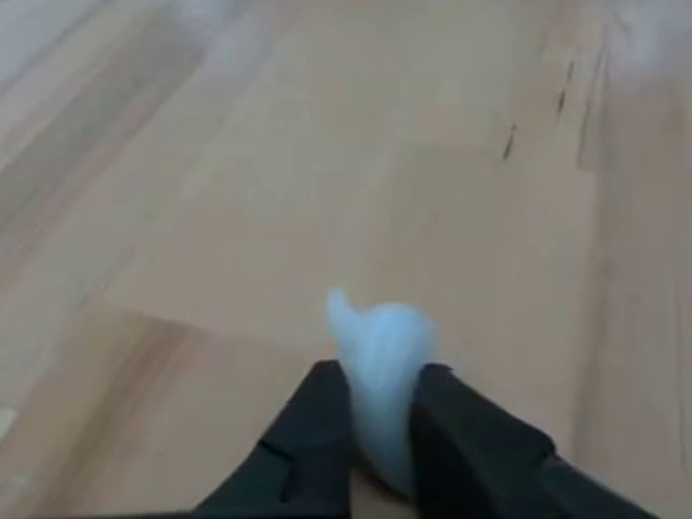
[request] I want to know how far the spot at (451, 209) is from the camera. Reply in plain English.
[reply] The spot at (451, 209) has a depth from the camera of 14.8cm.
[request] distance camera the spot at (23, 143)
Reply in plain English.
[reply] The camera is separated from the spot at (23, 143) by 17.3cm.
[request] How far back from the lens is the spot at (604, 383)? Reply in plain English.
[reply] Looking through the camera, the spot at (604, 383) is about 11.6cm away.
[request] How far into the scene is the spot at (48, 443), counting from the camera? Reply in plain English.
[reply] The distance between the lens and the spot at (48, 443) is 11.2cm.
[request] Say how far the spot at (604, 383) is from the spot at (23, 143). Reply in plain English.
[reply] Going straight from the spot at (604, 383) to the spot at (23, 143) covers 14.9cm.
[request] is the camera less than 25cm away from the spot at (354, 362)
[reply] Yep
